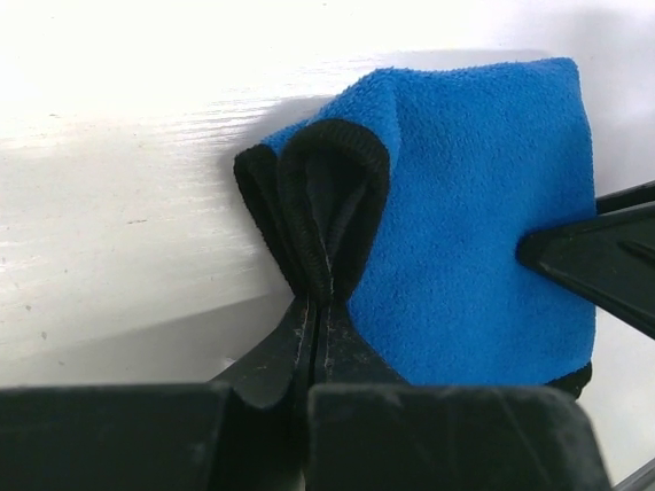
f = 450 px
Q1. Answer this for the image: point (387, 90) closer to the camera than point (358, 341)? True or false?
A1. False.

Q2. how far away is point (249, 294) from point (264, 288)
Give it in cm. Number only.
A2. 0.5

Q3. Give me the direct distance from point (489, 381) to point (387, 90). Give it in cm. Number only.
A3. 11.6

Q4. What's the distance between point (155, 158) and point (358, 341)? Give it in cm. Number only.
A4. 7.5

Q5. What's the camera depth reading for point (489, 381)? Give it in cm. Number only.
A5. 17.0

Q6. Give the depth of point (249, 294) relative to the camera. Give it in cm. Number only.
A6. 14.4

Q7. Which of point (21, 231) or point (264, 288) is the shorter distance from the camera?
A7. point (21, 231)

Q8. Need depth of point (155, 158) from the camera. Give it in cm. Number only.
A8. 12.5

